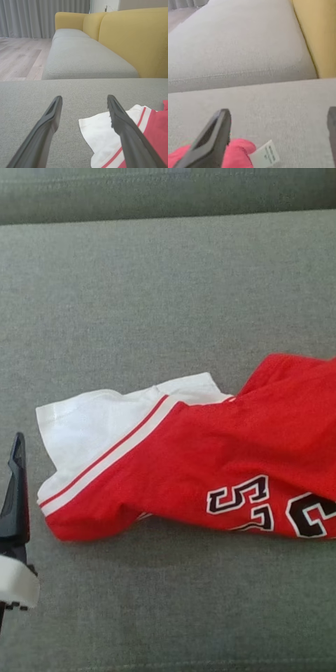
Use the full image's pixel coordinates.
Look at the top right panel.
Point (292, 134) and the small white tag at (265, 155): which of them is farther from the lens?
Point (292, 134) is the more distant one.
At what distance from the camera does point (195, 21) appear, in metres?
The depth is 1.068 metres.
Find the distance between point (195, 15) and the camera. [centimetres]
The camera is 121.4 centimetres from point (195, 15).
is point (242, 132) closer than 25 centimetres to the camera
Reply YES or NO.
NO
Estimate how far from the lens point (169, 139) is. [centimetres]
33.7 centimetres from the camera.
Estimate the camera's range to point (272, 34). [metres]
0.790 metres from the camera.
